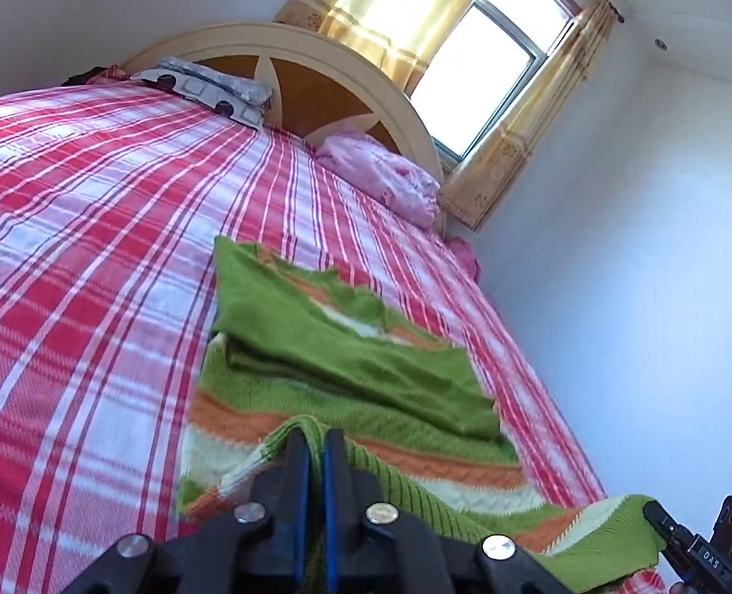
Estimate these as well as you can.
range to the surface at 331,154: 1447 millimetres
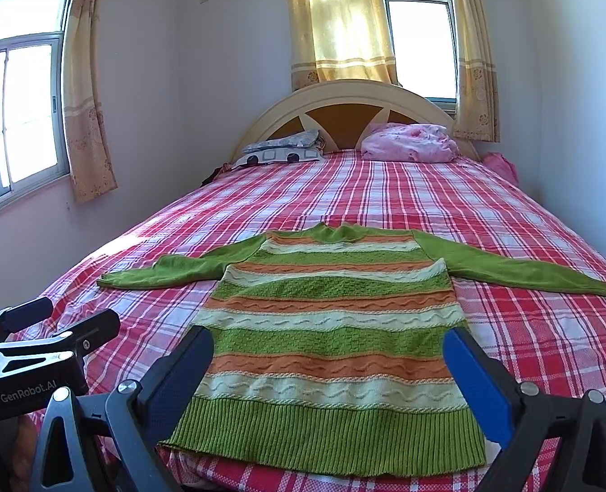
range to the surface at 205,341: 109 millimetres
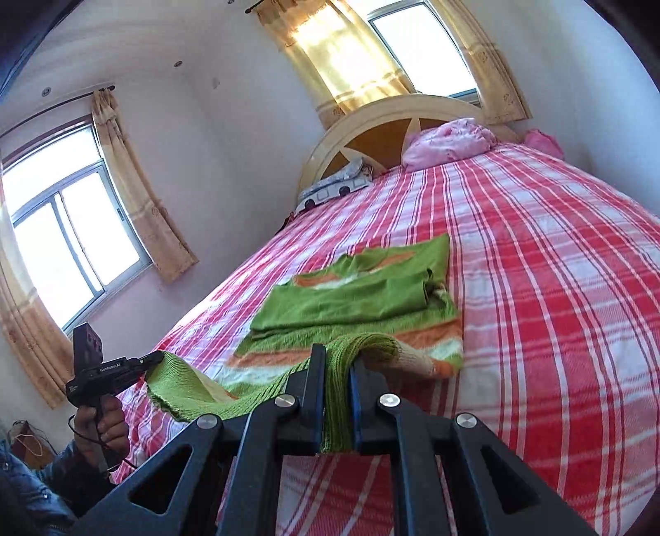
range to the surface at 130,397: 525 millimetres
